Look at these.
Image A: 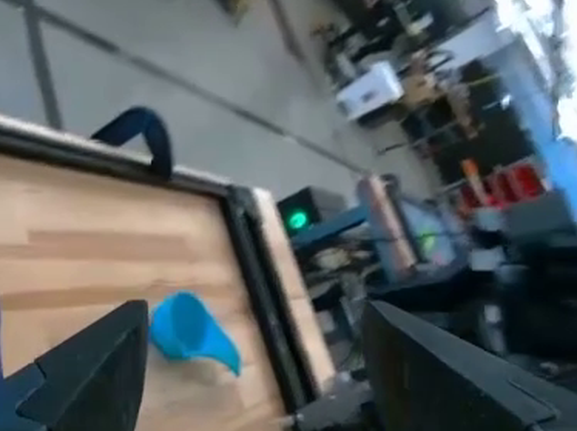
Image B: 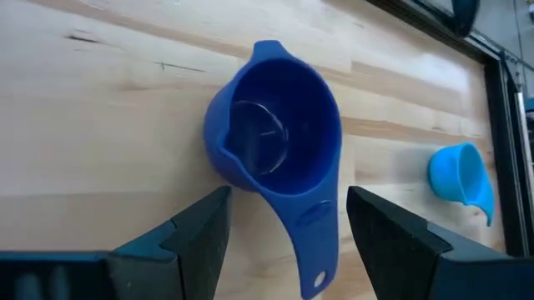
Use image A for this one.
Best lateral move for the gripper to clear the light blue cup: right.
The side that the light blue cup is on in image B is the right.
